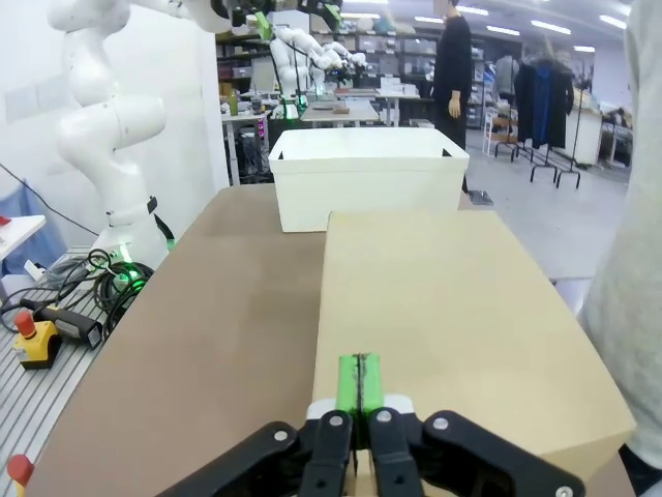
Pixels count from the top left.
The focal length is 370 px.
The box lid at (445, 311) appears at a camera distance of 0.292 metres.
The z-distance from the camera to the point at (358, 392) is 0.118 metres.
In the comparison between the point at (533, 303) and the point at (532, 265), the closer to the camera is the point at (533, 303).
